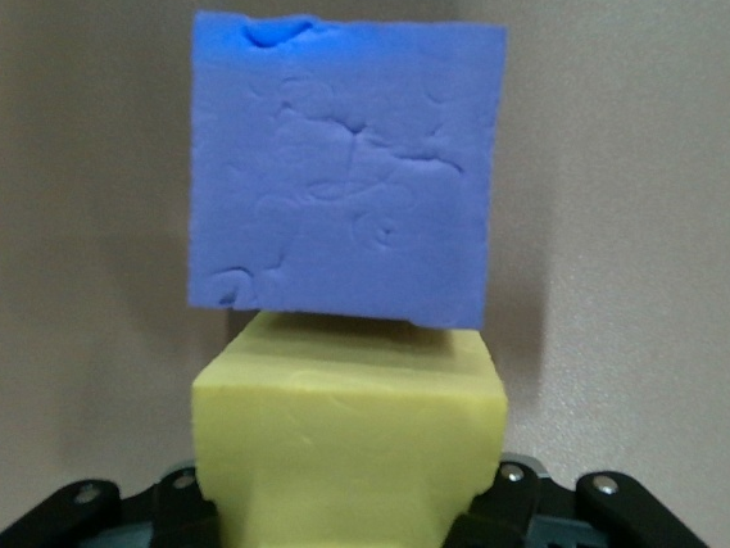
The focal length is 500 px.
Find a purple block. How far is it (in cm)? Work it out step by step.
Pixel: (339, 198)
Endpoints: (192, 162), (489, 177)
Span in the image = sqrt((489 - 192)**2 + (177 - 162)**2) = 297 px
Real span ~ 5.8 cm
Depth = focal length * real span / span in the image = 500 * 5.8 / 297 = 9.8 cm
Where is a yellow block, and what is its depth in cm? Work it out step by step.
Pixel: (345, 433)
Endpoints: (194, 430), (503, 430)
Span in the image = 503 - 194 = 309 px
Real span ~ 6.3 cm
Depth = focal length * real span / span in the image = 500 * 6.3 / 309 = 10.2 cm
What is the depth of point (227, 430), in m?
0.10
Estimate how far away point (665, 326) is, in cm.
15.1
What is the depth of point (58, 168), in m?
0.17
